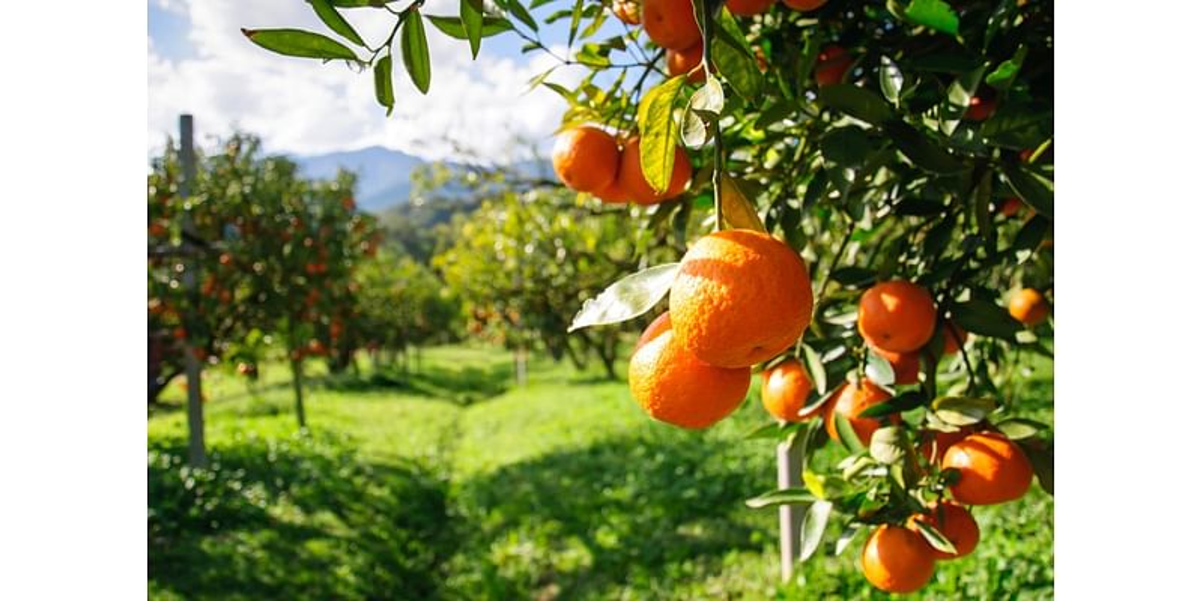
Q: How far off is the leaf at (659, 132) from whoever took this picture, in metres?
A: 0.508
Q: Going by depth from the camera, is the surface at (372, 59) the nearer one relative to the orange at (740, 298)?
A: No
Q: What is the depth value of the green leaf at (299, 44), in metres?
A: 0.583
